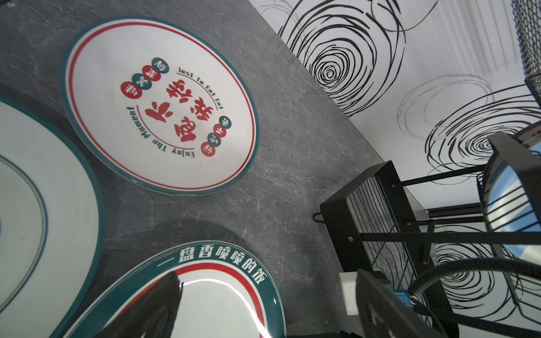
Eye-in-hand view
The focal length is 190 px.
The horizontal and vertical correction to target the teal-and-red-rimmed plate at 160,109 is 12.3 cm to the left and 4.9 cm up.
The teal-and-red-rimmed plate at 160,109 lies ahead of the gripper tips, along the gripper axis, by 15.9 cm.
